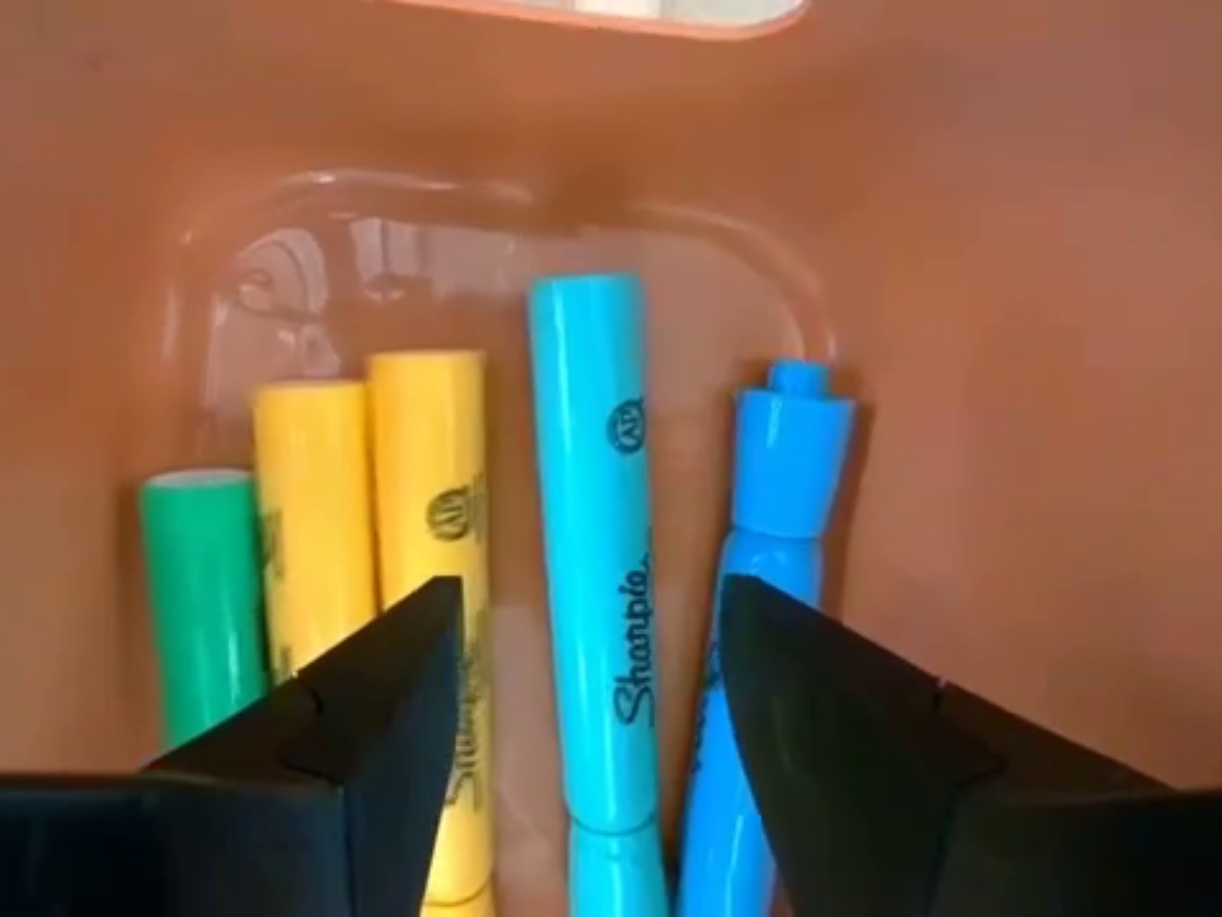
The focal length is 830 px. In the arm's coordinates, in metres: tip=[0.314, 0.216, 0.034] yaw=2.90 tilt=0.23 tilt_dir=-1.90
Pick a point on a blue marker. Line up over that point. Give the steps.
Blue marker: at (581, 306)
Where the gripper would land: (585, 569)
Error right in the picture: about -0.001 m
Error up in the picture: about 0.041 m
Picture right, in the arm's axes = (cos(yaw), sin(yaw)) = (cos(2.90), sin(2.90)) = (-0.971, 0.239)
Picture up, in the arm's axes = (-sin(yaw), cos(yaw)) = (-0.239, -0.971)
Move = error right * picture right + error up * picture up = -0.001 * (-0.971, 0.239) + 0.041 * (-0.239, -0.971) = (-0.009, -0.040) m
New position = tip + move = (0.314, 0.216) + (-0.009, -0.040) = (0.305, 0.176) m
Length of the move = sqrt((-0.009)^2 + (-0.040)^2) = 0.041 m
Lined up before the move (within 0.02 m)? 0.041 >= 0.02, so no
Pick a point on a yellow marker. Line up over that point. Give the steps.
Yellow marker: at (309, 411)
Where the gripper would land: (585, 569)
Error right in the picture: about -0.042 m
Error up in the picture: about 0.026 m
Picture right, in the arm's axes = (cos(yaw), sin(yaw)) = (cos(2.90), sin(2.90)) = (-0.971, 0.239)
Picture up, in the arm's axes = (-sin(yaw), cos(yaw)) = (-0.239, -0.971)
Move = error right * picture right + error up * picture up = -0.042 * (-0.971, 0.239) + 0.026 * (-0.239, -0.971) = (0.035, -0.035) m
New position = tip + move = (0.314, 0.216) + (0.035, -0.035) = (0.349, 0.181) m
Length of the move = sqrt(0.035^2 + (-0.035)^2) = 0.049 m
Lined up before the move (within 0.02 m)? 0.049 >= 0.02, so no
